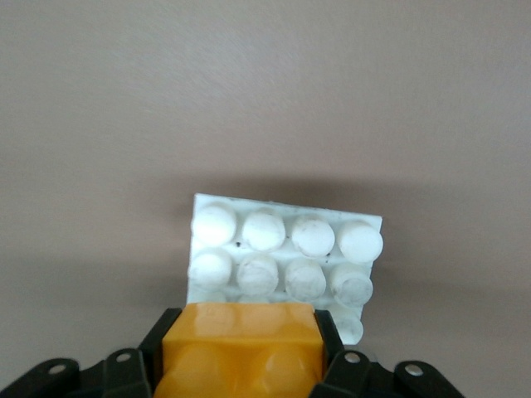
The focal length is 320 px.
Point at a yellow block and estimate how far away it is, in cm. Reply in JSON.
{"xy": [235, 350], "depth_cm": 11.9}
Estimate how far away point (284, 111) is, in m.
0.207
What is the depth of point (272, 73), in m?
0.201
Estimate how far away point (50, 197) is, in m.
0.217
